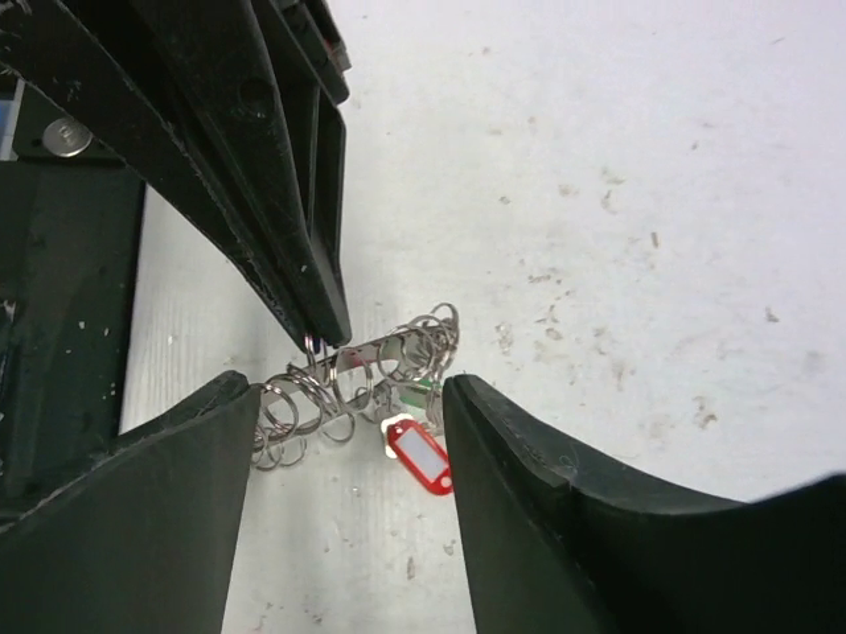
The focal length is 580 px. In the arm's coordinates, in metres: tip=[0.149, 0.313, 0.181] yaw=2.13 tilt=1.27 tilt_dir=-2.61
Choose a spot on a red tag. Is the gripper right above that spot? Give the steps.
Red tag: at (419, 452)
Where the gripper would land: (317, 475)
Error right in the image ≈ 0.057 m
Error up in the image ≈ 0.013 m
Image right, in the arm's axes = (cos(yaw), sin(yaw)) = (cos(2.13), sin(2.13)) = (-0.531, 0.848)
Image up, in the arm's axes = (-sin(yaw), cos(yaw)) = (-0.848, -0.531)
Move = error right × image right + error up × image up = 0.057 × (-0.531, 0.848) + 0.013 × (-0.848, -0.531) = (-0.041, 0.041) m
New position = tip + move = (0.149, 0.313) + (-0.041, 0.041) = (0.108, 0.354) m
Length of the move = √((-0.041)² + 0.041²) = 0.058 m
Lined up (within 0.02 m)? 0.058 ≥ 0.02, so no
